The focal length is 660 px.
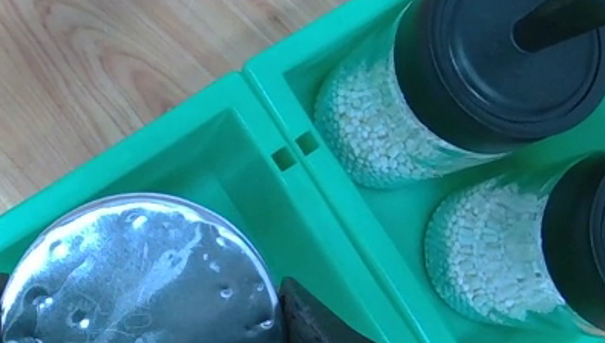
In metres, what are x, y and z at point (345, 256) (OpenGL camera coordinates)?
(0.014, -0.029, -0.229)

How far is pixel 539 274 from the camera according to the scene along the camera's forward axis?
241mm

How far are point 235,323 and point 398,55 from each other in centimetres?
13.1

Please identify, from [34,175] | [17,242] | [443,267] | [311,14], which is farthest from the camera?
[311,14]

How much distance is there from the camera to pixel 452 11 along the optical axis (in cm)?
21.5

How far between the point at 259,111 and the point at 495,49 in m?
0.074

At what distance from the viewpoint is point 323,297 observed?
26.1 centimetres

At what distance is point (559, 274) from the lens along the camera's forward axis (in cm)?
23.3

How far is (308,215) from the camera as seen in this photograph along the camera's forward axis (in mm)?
227

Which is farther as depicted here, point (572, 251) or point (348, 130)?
point (348, 130)

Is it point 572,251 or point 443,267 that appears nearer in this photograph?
point 572,251

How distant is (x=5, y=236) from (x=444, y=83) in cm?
14.4

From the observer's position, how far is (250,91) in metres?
0.228

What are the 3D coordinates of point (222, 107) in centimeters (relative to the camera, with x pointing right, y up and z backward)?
(-2.7, 2.2, -22.4)

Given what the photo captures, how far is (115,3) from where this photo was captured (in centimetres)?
29.9

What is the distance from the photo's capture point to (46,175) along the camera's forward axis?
10.97 inches

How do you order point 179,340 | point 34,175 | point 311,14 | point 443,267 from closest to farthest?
1. point 179,340
2. point 34,175
3. point 443,267
4. point 311,14

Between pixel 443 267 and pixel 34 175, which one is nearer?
pixel 34 175

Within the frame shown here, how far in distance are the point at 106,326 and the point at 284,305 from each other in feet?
0.118

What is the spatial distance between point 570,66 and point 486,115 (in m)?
0.031

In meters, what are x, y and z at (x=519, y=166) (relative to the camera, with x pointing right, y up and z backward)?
(0.091, 0.002, -0.307)

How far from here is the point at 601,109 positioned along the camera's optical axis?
0.893 feet
